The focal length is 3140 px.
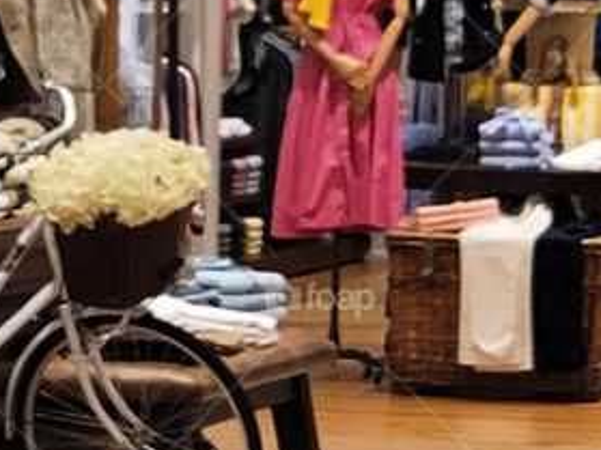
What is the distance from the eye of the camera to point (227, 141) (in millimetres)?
12488

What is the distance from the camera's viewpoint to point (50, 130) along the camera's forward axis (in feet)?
24.9

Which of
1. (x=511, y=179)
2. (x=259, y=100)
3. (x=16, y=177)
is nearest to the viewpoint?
(x=16, y=177)

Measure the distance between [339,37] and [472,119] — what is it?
72cm

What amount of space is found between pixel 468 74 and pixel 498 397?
2.37 meters

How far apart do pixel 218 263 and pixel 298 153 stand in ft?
8.12

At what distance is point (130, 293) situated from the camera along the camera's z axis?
6.57 metres

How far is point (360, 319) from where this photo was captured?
11.4 m

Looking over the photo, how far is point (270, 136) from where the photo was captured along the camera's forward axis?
1281 cm

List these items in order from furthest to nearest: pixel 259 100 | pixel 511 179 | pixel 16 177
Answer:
pixel 259 100
pixel 511 179
pixel 16 177

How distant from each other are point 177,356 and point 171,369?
0.05 meters

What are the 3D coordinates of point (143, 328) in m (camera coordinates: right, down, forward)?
(-0.33, 0.22, 6.61)

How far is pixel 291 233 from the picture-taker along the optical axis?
10.0m

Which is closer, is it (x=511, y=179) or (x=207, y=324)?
(x=207, y=324)

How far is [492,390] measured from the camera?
9417mm

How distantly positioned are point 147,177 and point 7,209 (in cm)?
52

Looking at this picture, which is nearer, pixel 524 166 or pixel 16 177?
pixel 16 177

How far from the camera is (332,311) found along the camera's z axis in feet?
33.4

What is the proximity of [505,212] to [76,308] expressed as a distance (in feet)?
10.6

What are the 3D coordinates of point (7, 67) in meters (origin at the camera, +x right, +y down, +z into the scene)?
(-0.72, -0.39, 7.70)

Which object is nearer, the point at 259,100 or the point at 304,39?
the point at 304,39

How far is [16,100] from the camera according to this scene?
775cm

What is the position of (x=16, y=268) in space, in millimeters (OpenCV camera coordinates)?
(-598, 91, 6611)
